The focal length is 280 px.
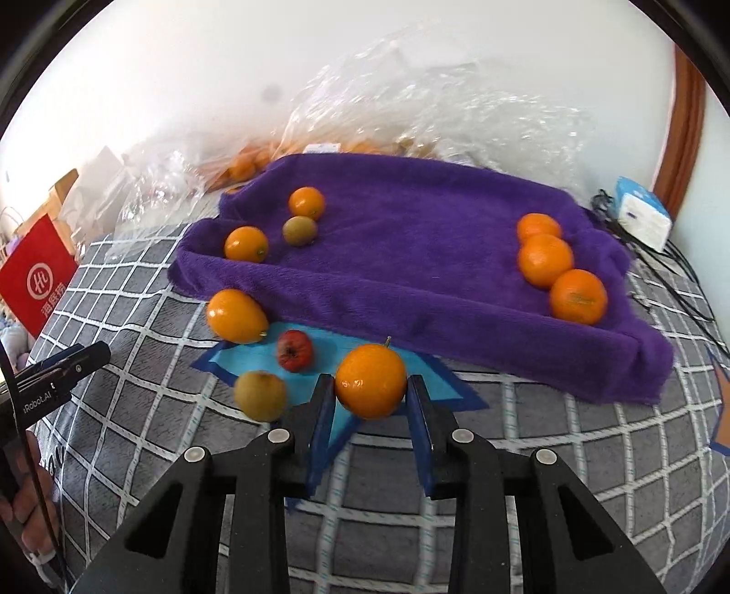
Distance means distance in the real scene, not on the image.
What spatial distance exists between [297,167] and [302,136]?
8.9 cm

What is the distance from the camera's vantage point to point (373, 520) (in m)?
0.098

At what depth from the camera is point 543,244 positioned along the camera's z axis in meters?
0.168

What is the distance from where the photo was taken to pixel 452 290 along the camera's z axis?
0.183 m

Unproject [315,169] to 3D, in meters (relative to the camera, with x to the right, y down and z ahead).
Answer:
(-0.062, -0.160, 0.287)

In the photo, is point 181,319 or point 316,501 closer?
point 316,501

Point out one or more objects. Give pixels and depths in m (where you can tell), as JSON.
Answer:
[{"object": "purple towel", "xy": [411, 256], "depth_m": 0.206}, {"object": "larger orange", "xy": [236, 315], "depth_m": 0.150}, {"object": "white-and-blue box", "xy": [641, 220]}, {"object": "small red fruit", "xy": [295, 350], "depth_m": 0.143}, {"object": "yellow-green fruit", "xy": [261, 395], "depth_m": 0.123}, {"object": "green fruit", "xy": [300, 230], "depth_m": 0.208}]

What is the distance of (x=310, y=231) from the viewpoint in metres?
0.212

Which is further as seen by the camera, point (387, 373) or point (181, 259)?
point (181, 259)

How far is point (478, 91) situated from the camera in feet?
0.899

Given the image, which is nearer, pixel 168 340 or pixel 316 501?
pixel 316 501

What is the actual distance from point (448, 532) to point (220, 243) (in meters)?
0.242

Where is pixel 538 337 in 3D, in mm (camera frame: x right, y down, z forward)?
(87, 14, 126)

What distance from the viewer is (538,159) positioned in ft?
0.972

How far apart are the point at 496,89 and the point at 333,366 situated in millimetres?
403

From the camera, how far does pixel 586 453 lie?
106mm

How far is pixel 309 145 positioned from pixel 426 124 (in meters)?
0.159

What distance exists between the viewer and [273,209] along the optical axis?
254mm
